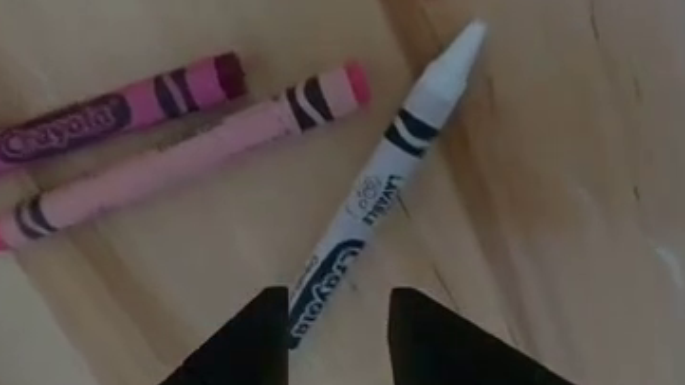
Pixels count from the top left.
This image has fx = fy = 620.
the white crayon @ (376, 205) fingertip range:
2 cm
